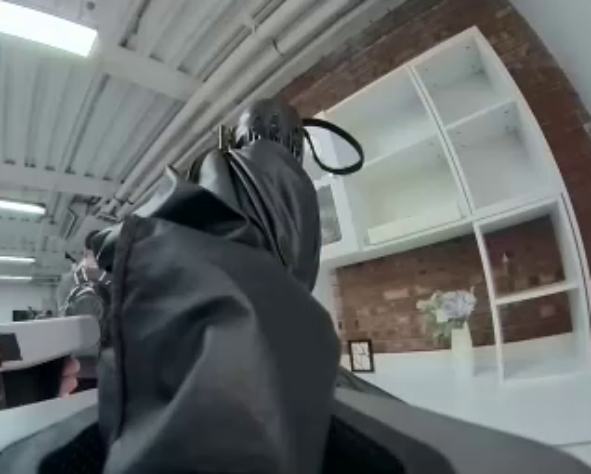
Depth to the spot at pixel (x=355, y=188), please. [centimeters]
125 cm.
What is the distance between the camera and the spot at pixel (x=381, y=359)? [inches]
Depth: 48 in.
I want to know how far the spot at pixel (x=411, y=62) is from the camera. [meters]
Approximately 1.05 m.
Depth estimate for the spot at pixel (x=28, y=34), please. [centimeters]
About 86 cm from the camera.
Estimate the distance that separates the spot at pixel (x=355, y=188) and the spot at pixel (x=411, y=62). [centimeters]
Just about 57 cm.
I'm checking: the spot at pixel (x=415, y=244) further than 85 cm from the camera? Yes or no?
Yes
